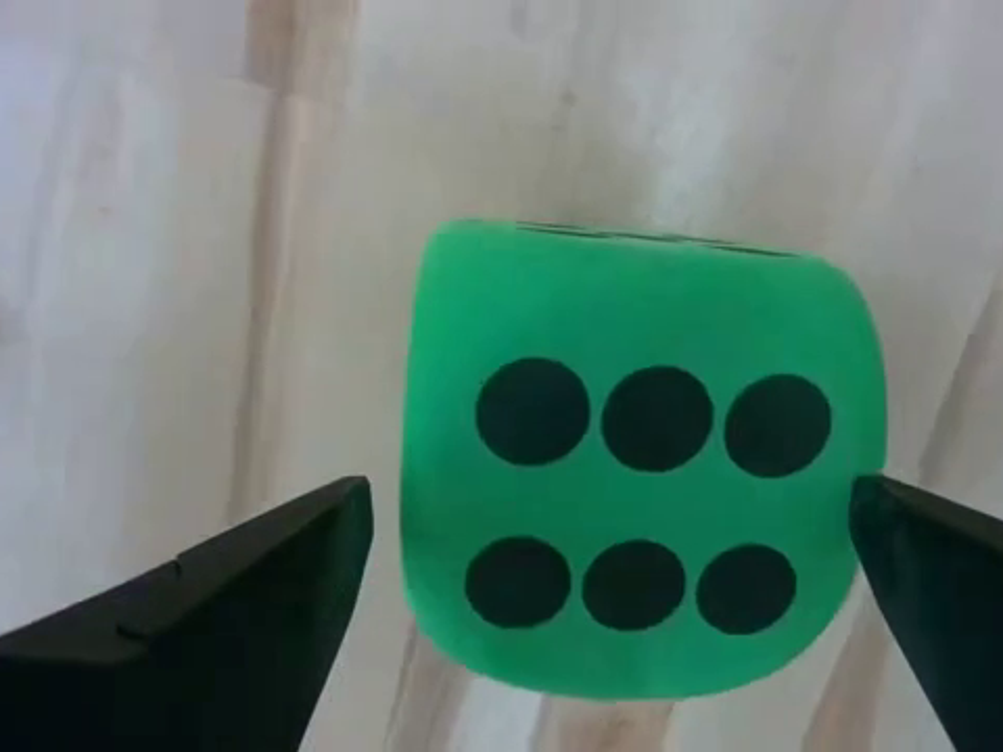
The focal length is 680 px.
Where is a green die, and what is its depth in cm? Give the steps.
Location: (644, 393)
Endpoints: (620, 695), (662, 238)
Span in pixels = sqrt((662 - 620)^2 + (695 - 238)^2) = 459 px
Real span ≈ 7.3 cm
Distance = focal length * real span / span in pixels = 680 * 7.3 / 459 = 10.8 cm
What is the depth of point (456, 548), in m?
0.10
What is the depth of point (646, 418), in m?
0.10
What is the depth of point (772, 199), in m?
0.17
